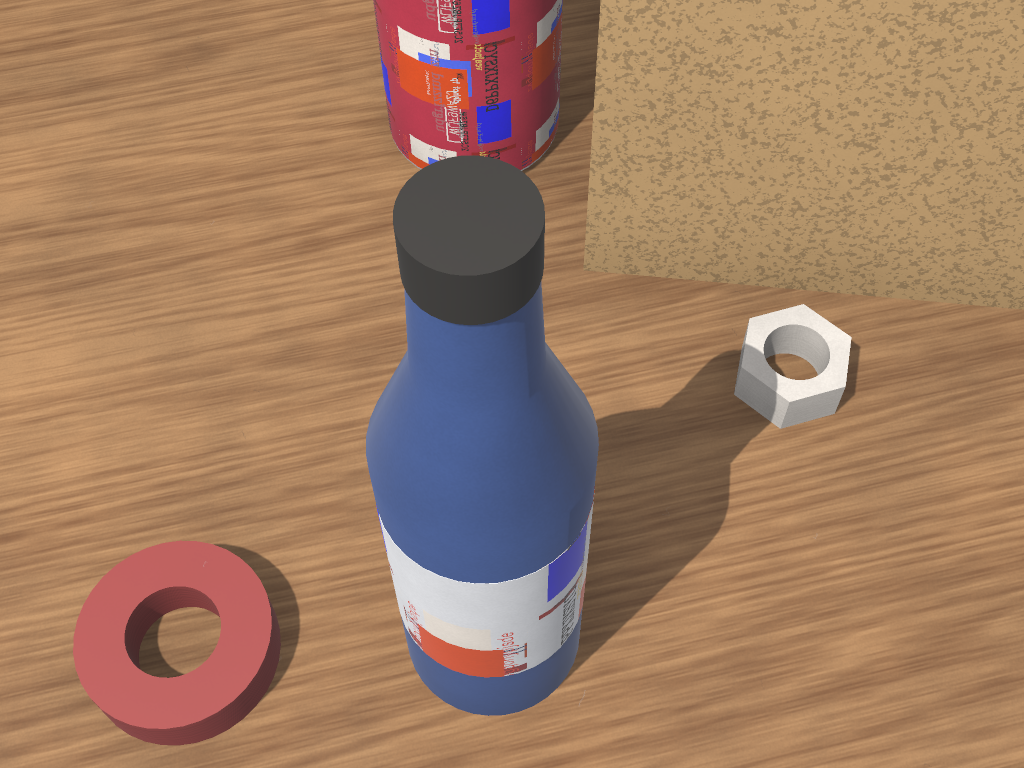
Q: Distance of the bottle @ (x=482, y=446) from the lens, in millimeters? A rough figure will do. Answer in a sentence.
A: Its depth is about 301 millimeters.
Q: How much distance separates the camera from the spot at (x=114, y=191), in millimeters? A rough figure will do. Answer in a sentence.
A: I'd estimate 559 millimeters.
Q: I'd like the distance from the camera to the nut @ (x=801, y=342). (Unit: millimeters) A rough figure will do. Answer in a sentence.
A: I'd say 505 millimeters.
Q: Is the spot at (x=785, y=144) more distant from the camera than 230 millimeters?
A: yes
Q: What's the spatial distance between the bottle @ (x=482, y=446) and the nut @ (x=801, y=342), in millimeters? A rough figure will do. Tell me briefly.
A: approx 237 millimeters
Q: Estimate the true distance between the spot at (x=831, y=287) and the spot at (x=257, y=700). (Unit: millimeters) A rough figure will do. Tell me briefly.
A: Approximately 272 millimeters.
Q: Depth reading at the spot at (x=257, y=700), in millimeters? A rough figure will do. Answer in a sentence.
A: The spot at (x=257, y=700) sits about 441 millimeters away.
